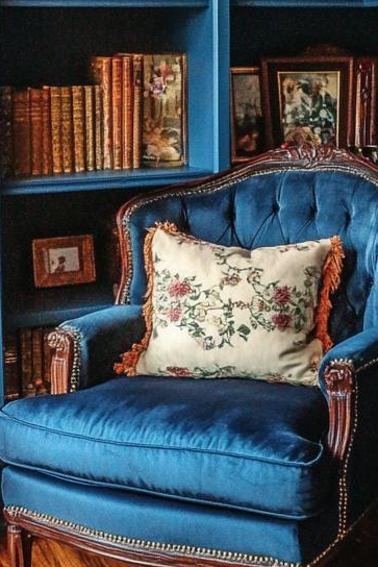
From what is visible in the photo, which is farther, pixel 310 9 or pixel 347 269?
pixel 310 9

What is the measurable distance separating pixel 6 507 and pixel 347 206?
3.53 ft

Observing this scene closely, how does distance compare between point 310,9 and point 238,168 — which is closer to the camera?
point 238,168

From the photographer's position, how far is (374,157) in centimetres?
333

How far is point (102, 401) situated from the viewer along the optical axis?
234cm

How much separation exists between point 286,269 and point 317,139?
0.90 meters

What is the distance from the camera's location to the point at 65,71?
3.18 metres

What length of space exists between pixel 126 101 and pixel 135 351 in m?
0.82

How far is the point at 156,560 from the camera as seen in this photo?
2.26m

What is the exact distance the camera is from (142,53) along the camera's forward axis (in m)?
3.24

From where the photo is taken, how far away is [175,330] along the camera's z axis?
2552 mm

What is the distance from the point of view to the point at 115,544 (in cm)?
229

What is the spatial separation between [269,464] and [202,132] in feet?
4.27

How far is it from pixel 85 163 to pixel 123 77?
27 centimetres

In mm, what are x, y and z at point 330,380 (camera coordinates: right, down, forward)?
(280, 188, 2176)

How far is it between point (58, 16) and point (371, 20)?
1076 millimetres

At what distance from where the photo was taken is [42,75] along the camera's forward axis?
315 centimetres

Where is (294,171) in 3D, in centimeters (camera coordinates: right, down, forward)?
(28, -30, 281)

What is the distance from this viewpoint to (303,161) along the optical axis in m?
2.81

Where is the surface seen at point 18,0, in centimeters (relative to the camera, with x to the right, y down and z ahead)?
(-46, -76, 281)
